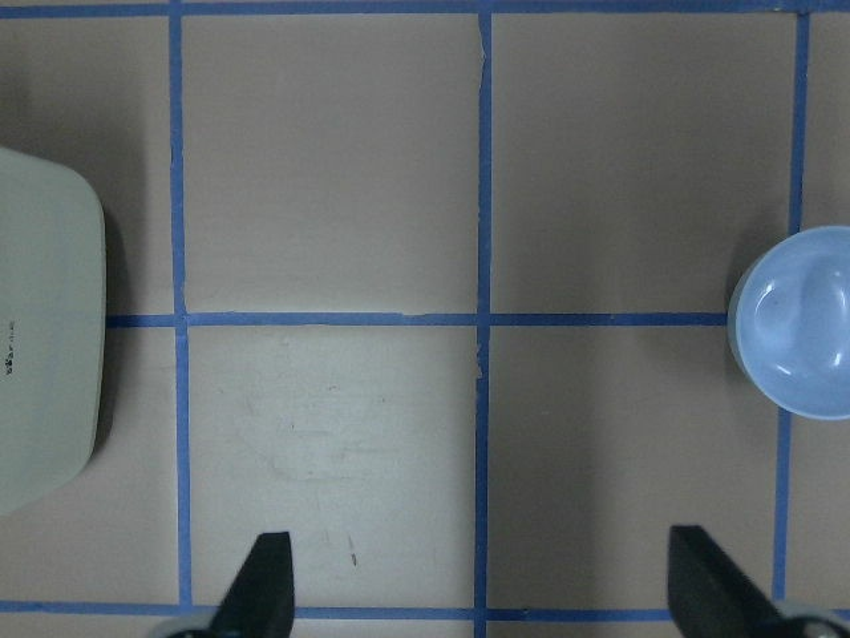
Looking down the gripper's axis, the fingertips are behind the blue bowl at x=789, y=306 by 0.32 metres.
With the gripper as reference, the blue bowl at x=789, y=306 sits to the right.
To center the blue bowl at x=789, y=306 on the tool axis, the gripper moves 0.26 metres to the right and 0.03 metres up.
